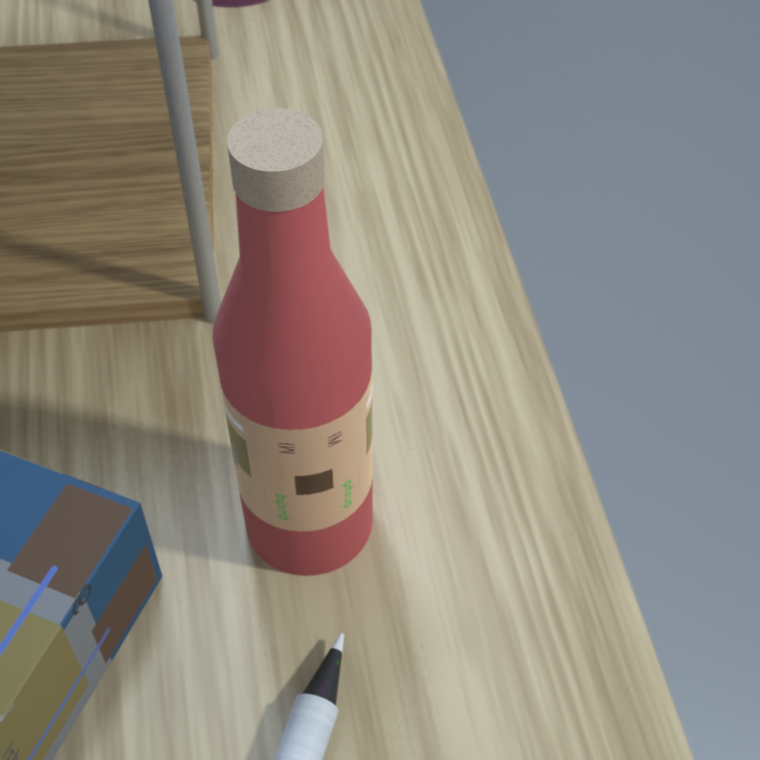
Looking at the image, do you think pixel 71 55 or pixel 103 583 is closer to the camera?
pixel 103 583

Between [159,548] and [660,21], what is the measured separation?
1.926 metres

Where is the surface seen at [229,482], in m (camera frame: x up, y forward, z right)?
(-0.049, 0.563, -0.072)

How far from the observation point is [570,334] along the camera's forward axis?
173.1 centimetres

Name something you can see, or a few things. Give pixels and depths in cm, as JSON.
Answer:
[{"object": "bottle", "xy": [294, 356], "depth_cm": 41.4}]

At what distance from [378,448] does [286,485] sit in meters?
0.109

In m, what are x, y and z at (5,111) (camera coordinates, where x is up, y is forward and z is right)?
(0.162, 0.706, -0.226)

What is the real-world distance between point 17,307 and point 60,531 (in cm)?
18.1

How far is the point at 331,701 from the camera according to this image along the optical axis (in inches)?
18.94

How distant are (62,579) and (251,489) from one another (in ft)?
0.274

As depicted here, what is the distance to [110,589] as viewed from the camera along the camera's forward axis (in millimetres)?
480

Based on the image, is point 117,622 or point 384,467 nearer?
point 117,622

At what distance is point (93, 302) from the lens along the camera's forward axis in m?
0.612

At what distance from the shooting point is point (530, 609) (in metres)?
0.522

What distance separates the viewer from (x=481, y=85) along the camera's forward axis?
208.2 centimetres

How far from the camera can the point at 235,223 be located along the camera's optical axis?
670 mm

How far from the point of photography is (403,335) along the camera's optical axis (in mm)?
619
